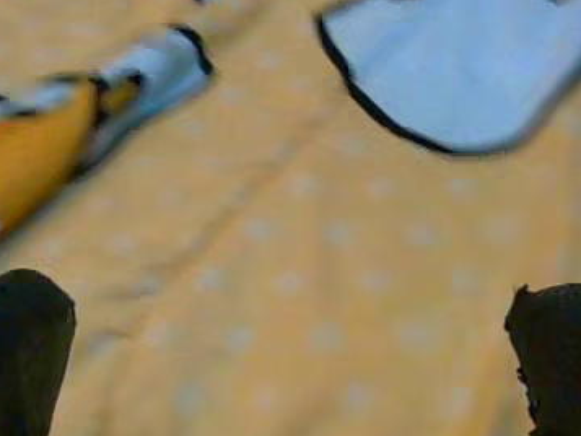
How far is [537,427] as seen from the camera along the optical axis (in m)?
0.096

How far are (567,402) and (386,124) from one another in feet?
0.638

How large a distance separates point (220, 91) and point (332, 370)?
146 millimetres

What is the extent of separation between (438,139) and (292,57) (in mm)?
85

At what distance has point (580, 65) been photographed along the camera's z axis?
27.8 cm

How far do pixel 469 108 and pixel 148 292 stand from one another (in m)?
0.146

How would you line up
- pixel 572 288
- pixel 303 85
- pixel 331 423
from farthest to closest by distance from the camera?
1. pixel 303 85
2. pixel 331 423
3. pixel 572 288

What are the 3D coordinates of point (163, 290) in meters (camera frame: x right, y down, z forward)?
(-0.047, 0.027, 0.241)

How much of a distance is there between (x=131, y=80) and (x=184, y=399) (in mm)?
150

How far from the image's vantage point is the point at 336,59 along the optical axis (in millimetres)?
302

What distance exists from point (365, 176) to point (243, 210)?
49 millimetres

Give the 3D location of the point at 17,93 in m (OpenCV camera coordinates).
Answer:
(-0.138, -0.063, 0.324)

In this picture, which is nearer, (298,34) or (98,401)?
(98,401)

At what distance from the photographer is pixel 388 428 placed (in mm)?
196

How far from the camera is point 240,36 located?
32.6cm

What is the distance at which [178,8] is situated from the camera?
1.162 ft

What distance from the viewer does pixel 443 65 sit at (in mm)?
287

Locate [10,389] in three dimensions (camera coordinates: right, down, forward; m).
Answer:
(-0.032, 0.020, 0.072)

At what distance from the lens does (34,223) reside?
26.6cm

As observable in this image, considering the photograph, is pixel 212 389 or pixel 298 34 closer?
pixel 212 389

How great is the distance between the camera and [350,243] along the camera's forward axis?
0.238 meters

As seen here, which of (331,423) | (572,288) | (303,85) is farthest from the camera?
(303,85)

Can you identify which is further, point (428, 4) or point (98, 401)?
point (428, 4)
